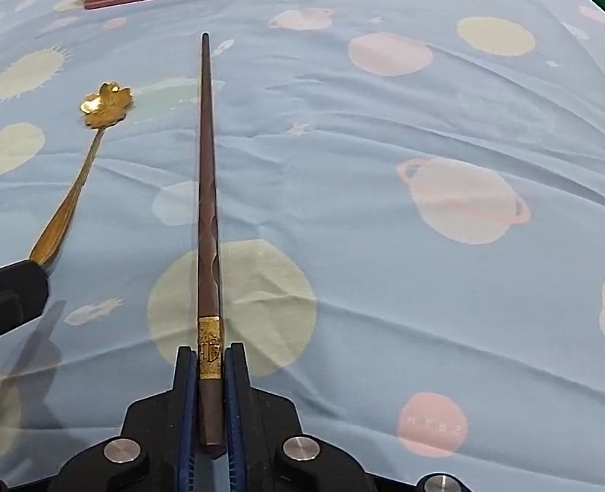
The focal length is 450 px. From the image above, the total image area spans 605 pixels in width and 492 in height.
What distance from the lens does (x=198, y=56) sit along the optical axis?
244 mm

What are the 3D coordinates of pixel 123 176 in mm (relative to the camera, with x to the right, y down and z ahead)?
(-76, -30, 182)

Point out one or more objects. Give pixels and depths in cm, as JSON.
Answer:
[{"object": "gold spoon", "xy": [84, 174], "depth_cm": 18.6}]

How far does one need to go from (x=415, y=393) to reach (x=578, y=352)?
0.058m

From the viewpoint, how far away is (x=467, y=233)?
6.11 inches

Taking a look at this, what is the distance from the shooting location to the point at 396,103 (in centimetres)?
20.2

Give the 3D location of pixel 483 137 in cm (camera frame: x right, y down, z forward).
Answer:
(8.1, -4.7, 18.6)

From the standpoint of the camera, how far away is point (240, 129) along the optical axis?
0.196m

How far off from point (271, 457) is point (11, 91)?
0.960 ft

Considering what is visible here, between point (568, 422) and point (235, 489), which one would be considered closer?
point (235, 489)

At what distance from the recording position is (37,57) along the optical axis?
0.275 metres

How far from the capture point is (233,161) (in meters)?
0.183

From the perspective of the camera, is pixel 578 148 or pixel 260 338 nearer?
pixel 260 338

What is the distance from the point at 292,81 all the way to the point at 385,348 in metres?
0.145

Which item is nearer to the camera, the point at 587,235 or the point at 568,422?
the point at 568,422

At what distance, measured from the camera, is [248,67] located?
9.06 inches

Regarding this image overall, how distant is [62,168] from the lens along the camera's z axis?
0.622 feet

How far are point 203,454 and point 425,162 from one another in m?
0.134
